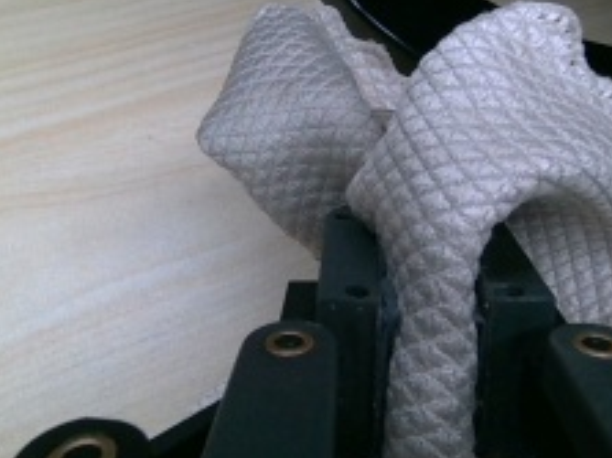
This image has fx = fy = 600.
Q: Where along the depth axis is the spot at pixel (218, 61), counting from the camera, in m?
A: 0.209 m
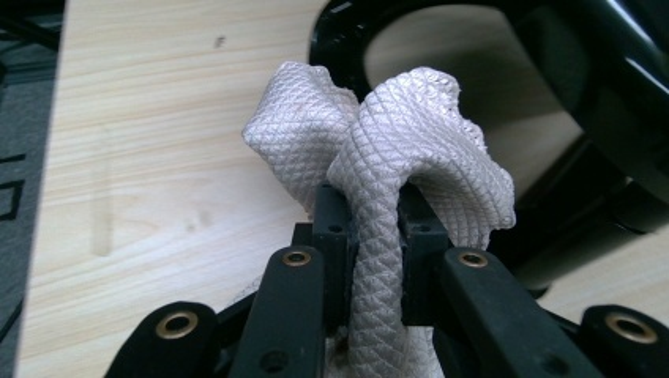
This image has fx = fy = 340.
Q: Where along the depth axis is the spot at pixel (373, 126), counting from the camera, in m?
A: 0.089 m
